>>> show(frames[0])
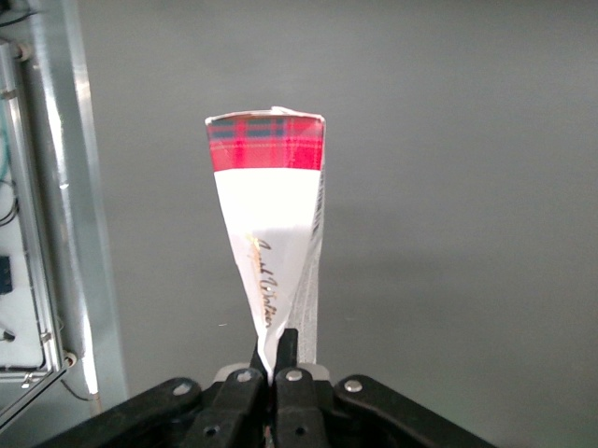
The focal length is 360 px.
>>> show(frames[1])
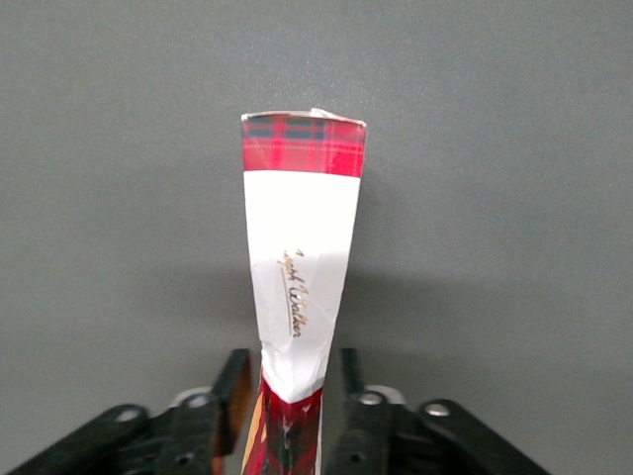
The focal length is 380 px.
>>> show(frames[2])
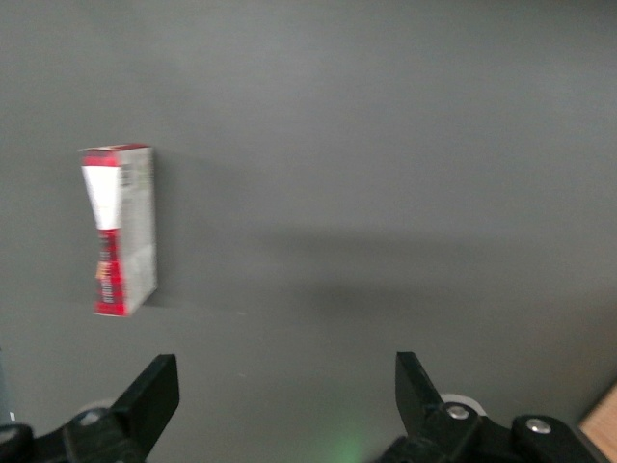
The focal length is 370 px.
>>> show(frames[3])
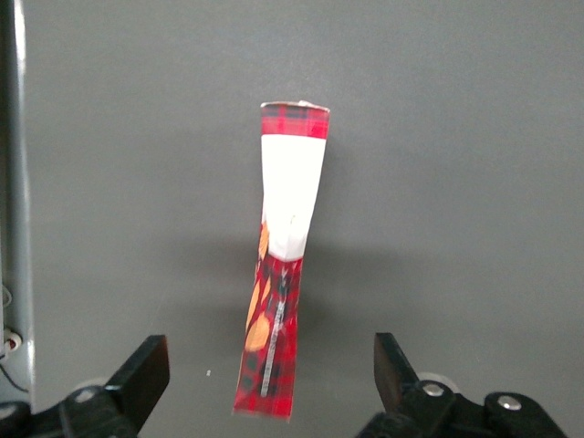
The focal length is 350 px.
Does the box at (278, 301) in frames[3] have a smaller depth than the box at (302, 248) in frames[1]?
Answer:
No
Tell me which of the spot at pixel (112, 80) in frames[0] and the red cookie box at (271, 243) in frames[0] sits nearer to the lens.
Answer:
The red cookie box at (271, 243) in frames[0]
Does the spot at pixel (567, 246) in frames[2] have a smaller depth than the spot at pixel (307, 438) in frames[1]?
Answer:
No
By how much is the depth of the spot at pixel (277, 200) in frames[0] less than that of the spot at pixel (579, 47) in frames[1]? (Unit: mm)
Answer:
78 millimeters
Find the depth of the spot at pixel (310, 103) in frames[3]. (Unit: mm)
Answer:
304 millimeters
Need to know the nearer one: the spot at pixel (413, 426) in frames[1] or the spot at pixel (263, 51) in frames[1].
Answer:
The spot at pixel (413, 426) in frames[1]
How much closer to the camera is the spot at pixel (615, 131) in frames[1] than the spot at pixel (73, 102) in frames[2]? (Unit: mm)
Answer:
287 millimeters
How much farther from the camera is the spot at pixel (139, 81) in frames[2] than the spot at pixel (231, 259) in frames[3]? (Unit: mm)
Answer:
165 millimeters
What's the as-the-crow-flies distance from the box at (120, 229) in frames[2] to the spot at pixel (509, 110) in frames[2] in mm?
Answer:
531 millimeters
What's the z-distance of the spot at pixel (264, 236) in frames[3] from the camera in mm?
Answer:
235 millimeters
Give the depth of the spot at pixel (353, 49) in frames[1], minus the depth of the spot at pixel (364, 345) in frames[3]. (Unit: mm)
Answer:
-127 millimeters
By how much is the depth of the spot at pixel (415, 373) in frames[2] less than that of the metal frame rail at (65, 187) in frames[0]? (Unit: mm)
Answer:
436 millimeters
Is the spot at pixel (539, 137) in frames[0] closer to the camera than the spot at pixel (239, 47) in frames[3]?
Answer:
No
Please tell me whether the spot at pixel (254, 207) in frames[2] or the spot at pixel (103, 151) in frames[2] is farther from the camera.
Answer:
The spot at pixel (254, 207) in frames[2]
